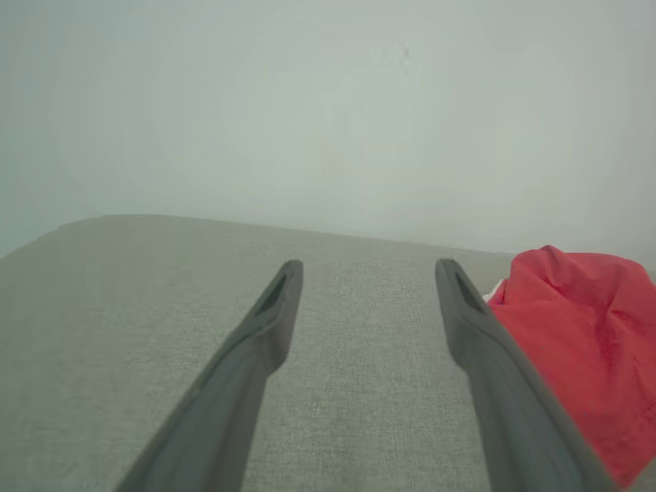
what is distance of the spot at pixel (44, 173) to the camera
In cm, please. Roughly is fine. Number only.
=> 60
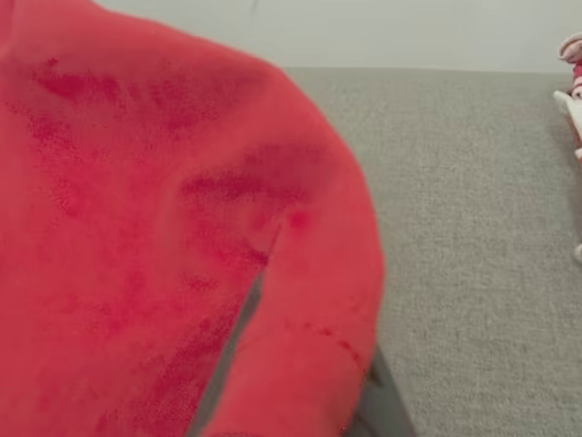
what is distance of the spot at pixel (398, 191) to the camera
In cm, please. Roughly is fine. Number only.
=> 28
